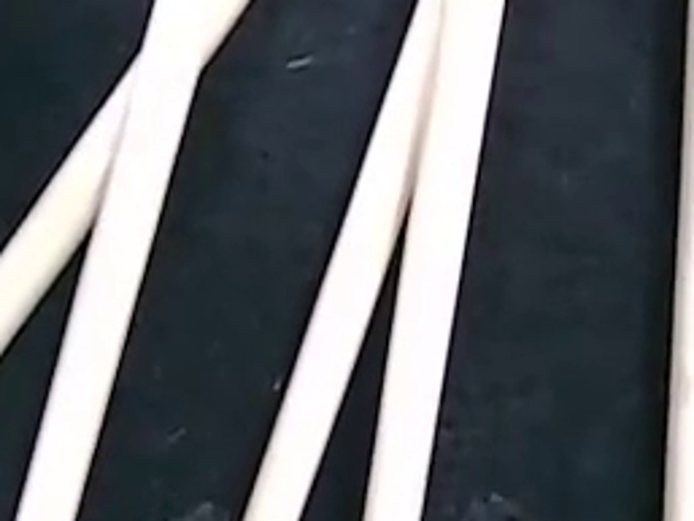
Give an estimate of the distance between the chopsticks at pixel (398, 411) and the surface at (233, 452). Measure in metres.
0.018 m

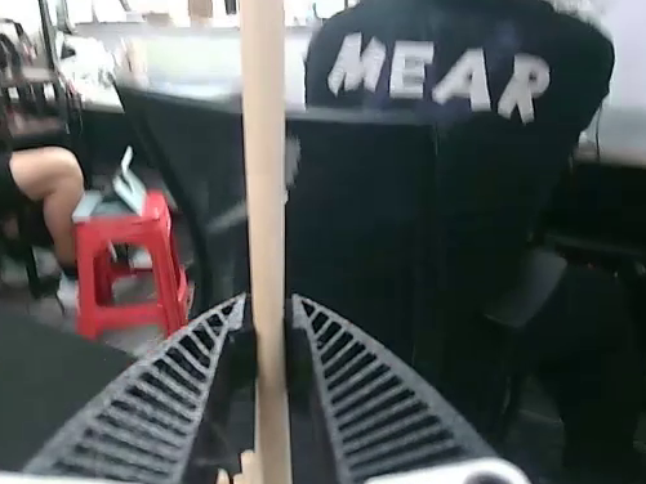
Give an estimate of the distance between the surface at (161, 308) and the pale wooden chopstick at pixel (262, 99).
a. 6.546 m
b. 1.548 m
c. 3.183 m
b

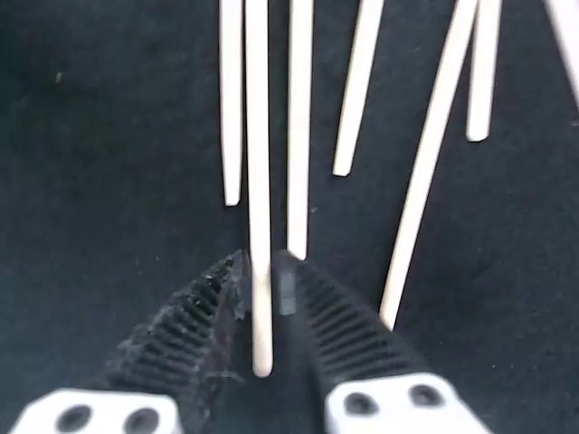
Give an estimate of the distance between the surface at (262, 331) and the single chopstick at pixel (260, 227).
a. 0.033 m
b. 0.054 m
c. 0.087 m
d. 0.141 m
a

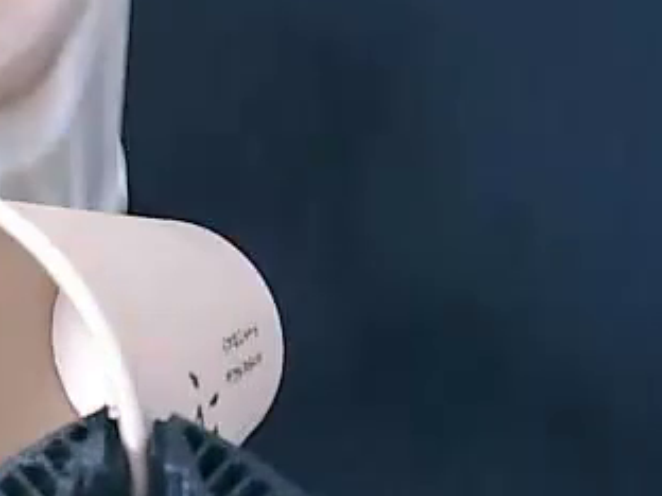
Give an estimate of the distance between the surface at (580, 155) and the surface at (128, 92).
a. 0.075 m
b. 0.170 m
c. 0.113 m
b

